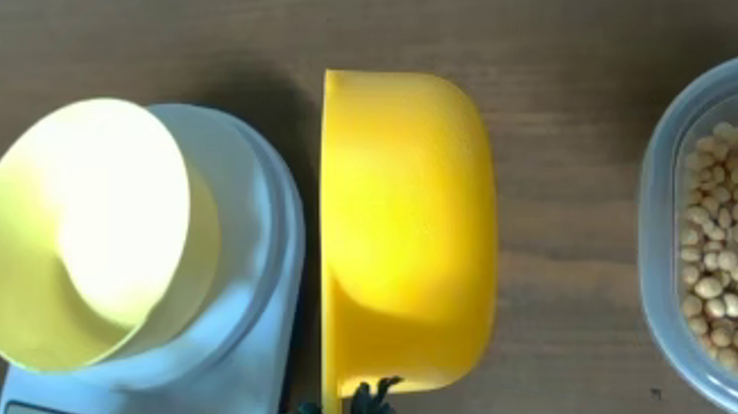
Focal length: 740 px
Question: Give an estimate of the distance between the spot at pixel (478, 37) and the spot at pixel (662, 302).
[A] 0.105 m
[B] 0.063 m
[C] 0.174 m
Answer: C

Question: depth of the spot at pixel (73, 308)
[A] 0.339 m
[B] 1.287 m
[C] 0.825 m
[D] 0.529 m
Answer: A

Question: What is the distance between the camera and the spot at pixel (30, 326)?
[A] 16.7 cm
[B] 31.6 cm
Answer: B

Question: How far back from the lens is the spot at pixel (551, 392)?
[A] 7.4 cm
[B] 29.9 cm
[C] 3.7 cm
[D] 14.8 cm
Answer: B

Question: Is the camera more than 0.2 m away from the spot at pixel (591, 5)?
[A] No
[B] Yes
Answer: B

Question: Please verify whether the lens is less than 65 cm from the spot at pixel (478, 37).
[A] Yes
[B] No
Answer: A

